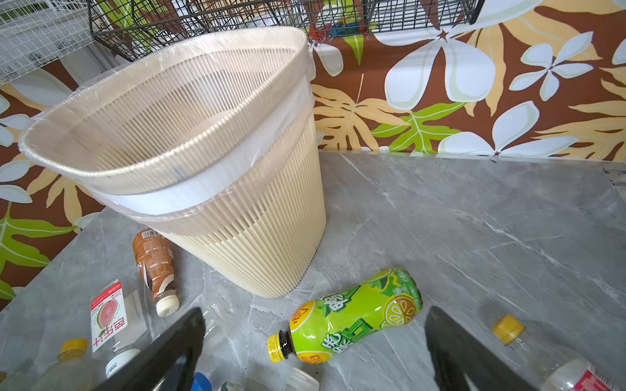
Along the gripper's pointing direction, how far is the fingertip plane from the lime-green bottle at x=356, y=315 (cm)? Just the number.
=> 12.1
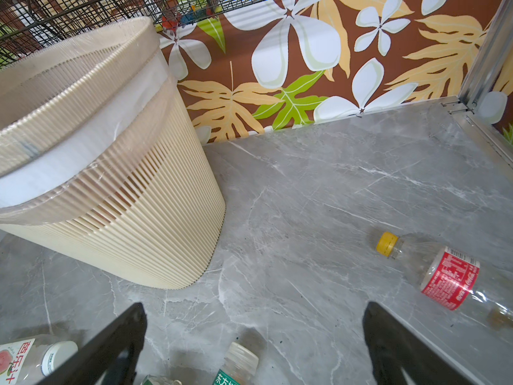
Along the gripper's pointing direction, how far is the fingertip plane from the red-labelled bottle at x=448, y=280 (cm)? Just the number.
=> 10.9
